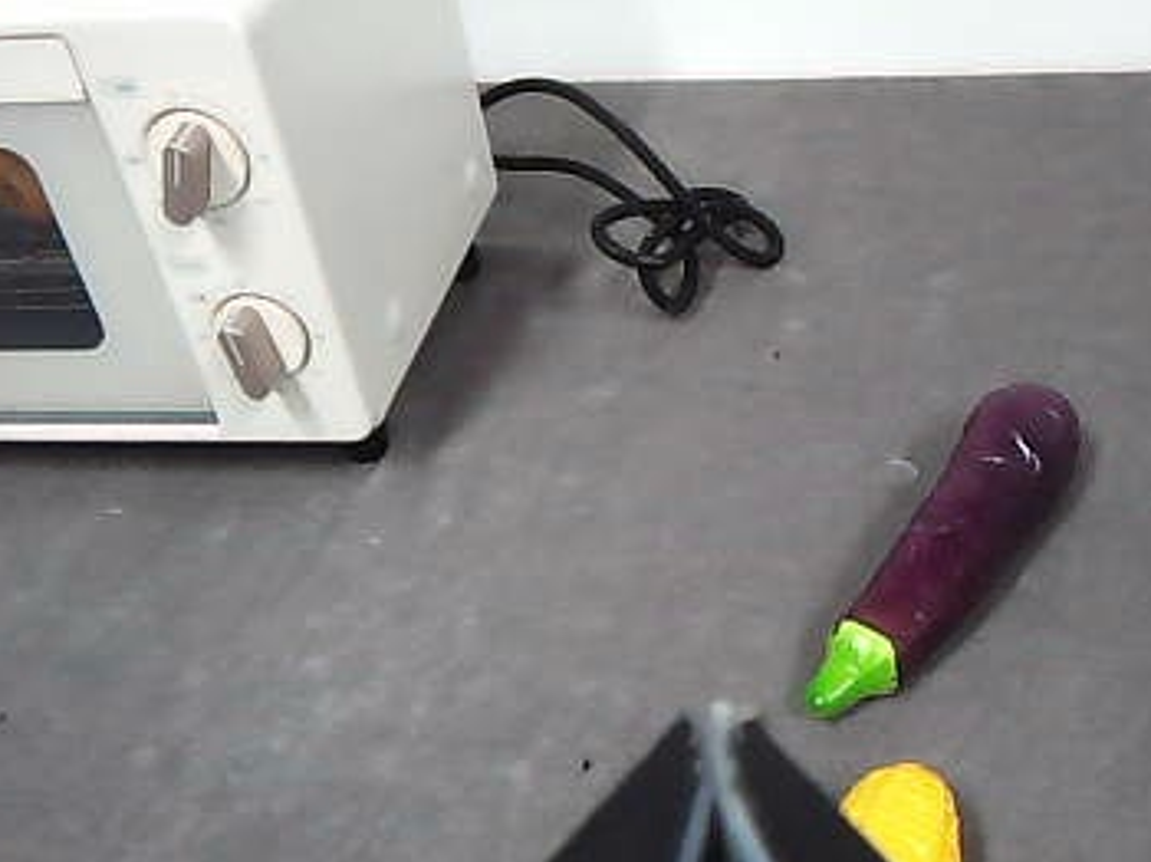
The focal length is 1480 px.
| depth at the eggplant at pixel <1004, 478> | 52.0cm |
| the eggplant at pixel <1004, 478> width estimate | 3.7cm |
